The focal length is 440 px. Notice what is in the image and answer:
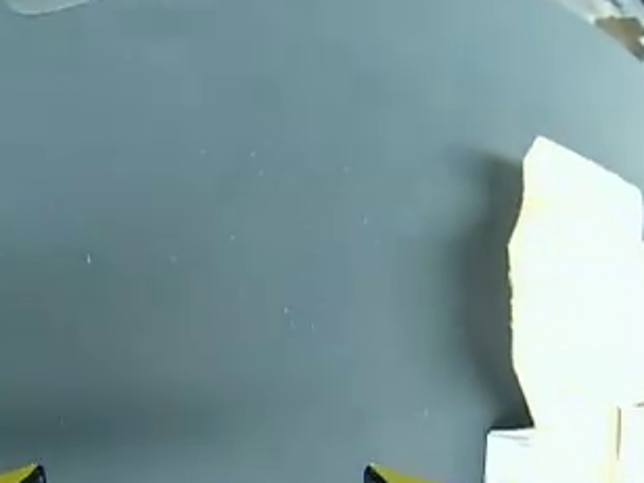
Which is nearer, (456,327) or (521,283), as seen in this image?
(521,283)

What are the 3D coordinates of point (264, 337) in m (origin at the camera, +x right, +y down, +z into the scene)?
(-0.028, 0.048, 0.215)

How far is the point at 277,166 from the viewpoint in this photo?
242 millimetres

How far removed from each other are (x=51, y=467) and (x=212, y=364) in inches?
3.79

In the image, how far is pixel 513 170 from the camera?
1.049 feet

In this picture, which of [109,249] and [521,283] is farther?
[521,283]

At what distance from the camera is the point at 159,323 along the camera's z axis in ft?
0.65

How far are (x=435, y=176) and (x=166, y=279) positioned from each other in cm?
18.2

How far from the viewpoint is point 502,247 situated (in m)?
0.29

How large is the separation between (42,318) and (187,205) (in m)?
0.09

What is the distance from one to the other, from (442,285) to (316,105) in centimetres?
13.1

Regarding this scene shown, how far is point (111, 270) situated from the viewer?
0.638ft

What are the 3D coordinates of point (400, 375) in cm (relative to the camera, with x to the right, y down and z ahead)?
(4.7, 7.3, 23.9)

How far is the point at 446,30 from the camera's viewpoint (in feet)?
1.11

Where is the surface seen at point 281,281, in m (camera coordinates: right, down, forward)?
(-0.021, 0.020, 0.226)

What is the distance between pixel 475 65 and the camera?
0.34m

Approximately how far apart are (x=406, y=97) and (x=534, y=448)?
0.24 m

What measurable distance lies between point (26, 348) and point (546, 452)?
11.93 inches

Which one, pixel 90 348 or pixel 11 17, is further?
pixel 11 17

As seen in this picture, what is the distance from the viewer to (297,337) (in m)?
0.22

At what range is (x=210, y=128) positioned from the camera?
23.3 cm
